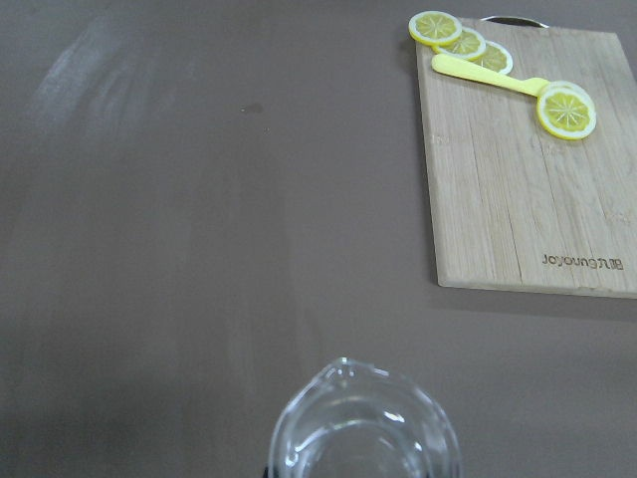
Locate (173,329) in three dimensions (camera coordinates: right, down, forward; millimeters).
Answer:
(-109, 69, 345)

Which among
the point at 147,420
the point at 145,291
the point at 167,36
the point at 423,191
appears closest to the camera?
the point at 147,420

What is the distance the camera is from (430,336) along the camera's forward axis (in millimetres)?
360

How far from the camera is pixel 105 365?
32.8cm

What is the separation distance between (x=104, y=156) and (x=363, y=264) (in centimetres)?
25.0

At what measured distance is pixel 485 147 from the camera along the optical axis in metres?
0.436

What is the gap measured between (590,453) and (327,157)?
31.5cm

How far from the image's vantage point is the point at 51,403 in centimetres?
31.3

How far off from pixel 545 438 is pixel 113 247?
35.9 centimetres

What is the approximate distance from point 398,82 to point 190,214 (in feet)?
0.860

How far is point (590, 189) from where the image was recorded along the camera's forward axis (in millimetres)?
423

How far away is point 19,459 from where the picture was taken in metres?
0.296

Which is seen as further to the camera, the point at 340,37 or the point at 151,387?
the point at 340,37

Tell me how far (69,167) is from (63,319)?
0.140 meters

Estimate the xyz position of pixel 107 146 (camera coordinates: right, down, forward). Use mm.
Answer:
(-192, -82, 418)

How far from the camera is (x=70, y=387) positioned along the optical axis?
319 millimetres

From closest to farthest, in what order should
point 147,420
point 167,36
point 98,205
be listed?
point 147,420 < point 98,205 < point 167,36

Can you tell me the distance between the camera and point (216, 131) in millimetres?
437

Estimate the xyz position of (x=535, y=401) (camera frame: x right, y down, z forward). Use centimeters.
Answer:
(16.2, 12.3, 34.4)

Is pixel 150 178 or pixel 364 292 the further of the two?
pixel 150 178

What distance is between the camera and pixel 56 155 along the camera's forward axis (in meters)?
0.408

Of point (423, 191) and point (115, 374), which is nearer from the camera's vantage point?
point (115, 374)

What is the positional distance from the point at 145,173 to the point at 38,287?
0.413ft
